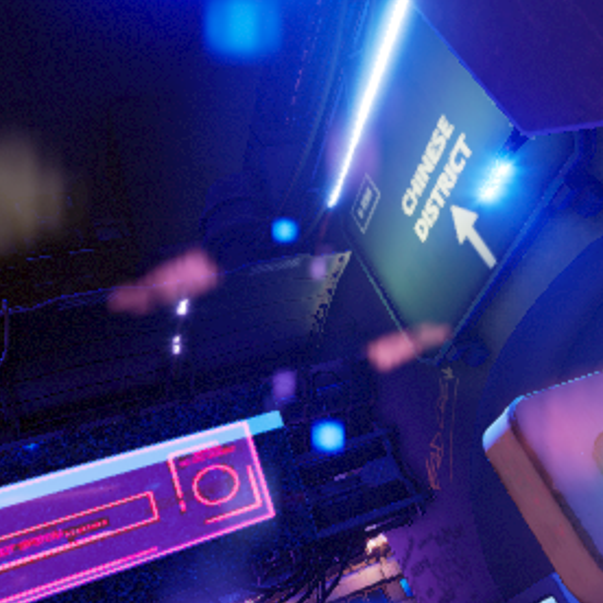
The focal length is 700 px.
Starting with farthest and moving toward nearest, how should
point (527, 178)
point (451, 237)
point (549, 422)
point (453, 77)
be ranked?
point (451, 237) → point (453, 77) → point (527, 178) → point (549, 422)

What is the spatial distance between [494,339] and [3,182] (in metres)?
76.2

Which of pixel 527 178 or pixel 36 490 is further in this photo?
pixel 36 490

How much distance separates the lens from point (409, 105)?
16365 millimetres

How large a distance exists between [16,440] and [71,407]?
4.75ft

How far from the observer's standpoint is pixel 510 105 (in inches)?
296

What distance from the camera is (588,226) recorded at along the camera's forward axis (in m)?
13.2

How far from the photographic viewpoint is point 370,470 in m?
19.8

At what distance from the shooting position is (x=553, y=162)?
12.8 meters

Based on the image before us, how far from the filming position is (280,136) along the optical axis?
2949 cm

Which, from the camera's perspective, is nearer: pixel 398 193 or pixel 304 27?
pixel 398 193

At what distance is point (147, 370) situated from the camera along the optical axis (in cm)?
1765

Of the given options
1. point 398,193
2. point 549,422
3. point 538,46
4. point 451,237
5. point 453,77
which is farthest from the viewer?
point 398,193

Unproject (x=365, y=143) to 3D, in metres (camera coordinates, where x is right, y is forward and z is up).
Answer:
(1.68, 18.15, 4.06)

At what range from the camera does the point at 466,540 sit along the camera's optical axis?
18679mm

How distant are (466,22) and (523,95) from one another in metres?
1.21

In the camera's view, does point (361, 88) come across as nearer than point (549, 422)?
No

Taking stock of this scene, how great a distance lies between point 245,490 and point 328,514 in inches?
108

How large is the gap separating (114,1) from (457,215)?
250ft

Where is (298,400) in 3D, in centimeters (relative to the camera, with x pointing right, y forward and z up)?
(-8, 2048, -295)

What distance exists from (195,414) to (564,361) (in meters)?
9.59

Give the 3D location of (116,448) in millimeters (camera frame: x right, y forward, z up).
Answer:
(-4549, 17192, -3664)

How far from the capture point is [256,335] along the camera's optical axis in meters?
18.5
